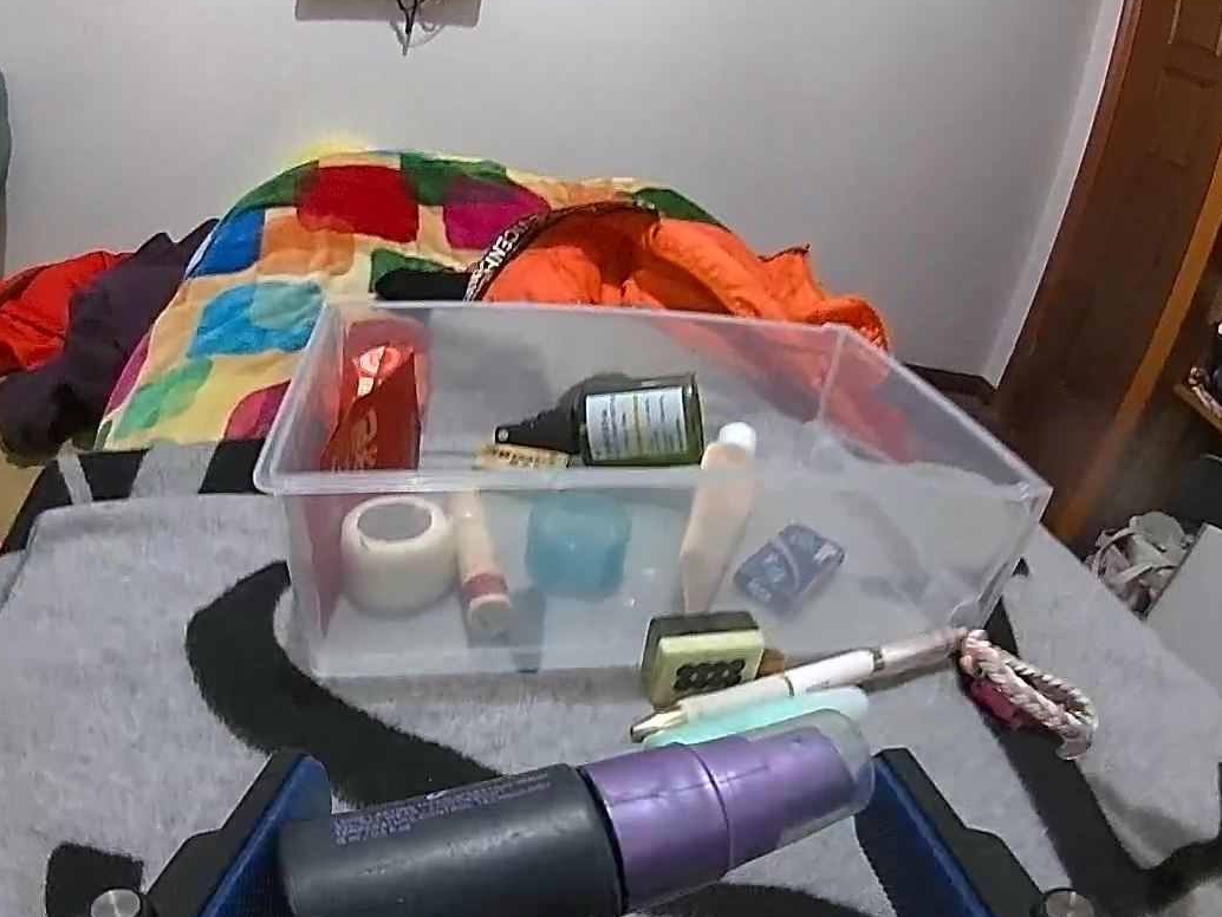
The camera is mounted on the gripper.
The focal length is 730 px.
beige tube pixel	[719, 506]
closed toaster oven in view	0
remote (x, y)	not in view
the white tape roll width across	31 millimeters
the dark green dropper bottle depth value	307 millimeters
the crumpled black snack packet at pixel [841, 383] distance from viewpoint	no crumpled black snack packet visible
